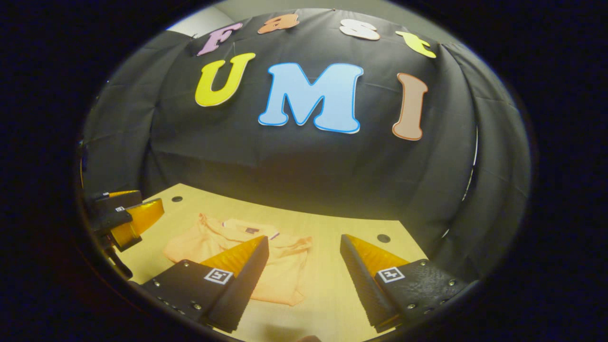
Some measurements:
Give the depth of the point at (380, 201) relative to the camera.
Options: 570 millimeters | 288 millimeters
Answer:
570 millimeters
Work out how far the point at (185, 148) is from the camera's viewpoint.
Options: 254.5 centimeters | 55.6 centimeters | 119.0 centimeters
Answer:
55.6 centimeters
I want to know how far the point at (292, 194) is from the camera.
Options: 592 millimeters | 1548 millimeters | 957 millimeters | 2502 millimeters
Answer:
592 millimeters
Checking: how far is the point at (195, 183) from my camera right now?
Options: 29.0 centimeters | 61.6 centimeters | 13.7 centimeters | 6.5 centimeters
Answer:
61.6 centimeters
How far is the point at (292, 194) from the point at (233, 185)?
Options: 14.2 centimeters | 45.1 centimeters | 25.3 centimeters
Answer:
25.3 centimeters
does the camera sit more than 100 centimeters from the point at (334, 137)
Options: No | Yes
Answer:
No
